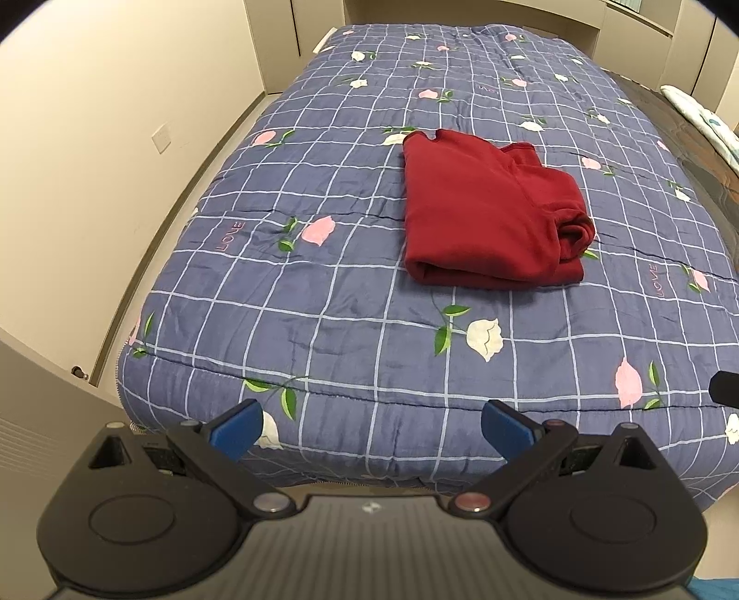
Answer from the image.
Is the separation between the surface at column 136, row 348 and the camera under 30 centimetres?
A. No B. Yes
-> A. No
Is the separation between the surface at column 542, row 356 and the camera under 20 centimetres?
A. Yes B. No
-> B. No
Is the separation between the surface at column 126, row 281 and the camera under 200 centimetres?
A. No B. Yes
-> B. Yes
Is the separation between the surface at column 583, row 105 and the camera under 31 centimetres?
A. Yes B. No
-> B. No
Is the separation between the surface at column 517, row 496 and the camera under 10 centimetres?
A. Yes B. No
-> A. Yes
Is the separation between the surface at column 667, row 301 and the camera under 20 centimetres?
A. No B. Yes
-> A. No
